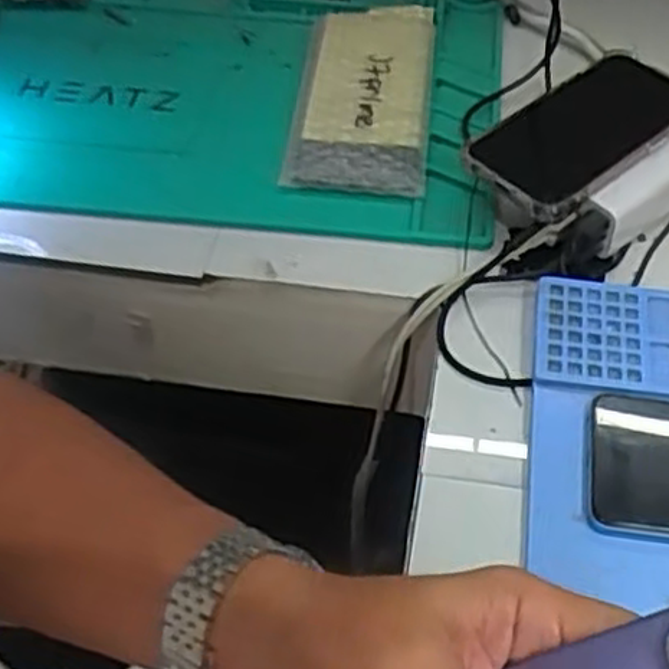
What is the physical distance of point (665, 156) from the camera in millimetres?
542

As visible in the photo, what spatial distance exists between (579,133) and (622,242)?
72 mm

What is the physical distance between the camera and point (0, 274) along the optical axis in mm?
581

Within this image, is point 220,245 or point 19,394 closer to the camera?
point 19,394

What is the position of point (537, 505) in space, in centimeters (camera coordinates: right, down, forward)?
(9.8, 8.2, 43.9)

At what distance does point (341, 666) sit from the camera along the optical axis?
27.9 centimetres

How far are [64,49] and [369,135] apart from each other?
241mm

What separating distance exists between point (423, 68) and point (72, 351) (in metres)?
0.299

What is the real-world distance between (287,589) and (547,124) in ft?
1.154

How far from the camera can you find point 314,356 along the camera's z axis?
0.582m

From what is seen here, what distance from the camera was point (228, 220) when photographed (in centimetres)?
57.0

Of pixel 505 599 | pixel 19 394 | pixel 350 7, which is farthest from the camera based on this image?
pixel 350 7

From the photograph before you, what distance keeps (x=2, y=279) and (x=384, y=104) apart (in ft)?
0.848

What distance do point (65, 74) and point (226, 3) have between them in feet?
0.444

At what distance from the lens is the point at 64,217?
0.577m

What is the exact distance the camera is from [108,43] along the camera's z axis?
0.686 metres

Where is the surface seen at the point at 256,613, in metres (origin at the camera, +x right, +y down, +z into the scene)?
(-0.025, 0.094, 0.320)

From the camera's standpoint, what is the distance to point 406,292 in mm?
530

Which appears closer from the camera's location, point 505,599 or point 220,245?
point 505,599

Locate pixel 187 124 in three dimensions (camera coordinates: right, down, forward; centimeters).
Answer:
(-9.4, -13.8, 62.6)

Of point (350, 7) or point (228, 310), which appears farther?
point (350, 7)

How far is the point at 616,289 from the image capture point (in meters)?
0.505

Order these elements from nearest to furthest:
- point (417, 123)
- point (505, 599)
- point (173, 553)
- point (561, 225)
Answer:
point (505, 599) < point (173, 553) < point (561, 225) < point (417, 123)
